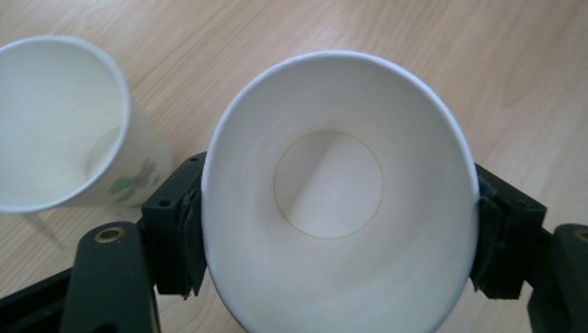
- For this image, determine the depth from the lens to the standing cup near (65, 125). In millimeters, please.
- 165 mm.
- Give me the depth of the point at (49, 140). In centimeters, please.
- 15.9 cm.
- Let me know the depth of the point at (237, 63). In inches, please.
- 8.4 in.
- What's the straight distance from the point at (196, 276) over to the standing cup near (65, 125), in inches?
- 5.7 in.
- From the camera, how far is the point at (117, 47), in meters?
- 0.213 m.
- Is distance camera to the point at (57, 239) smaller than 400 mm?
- Yes.
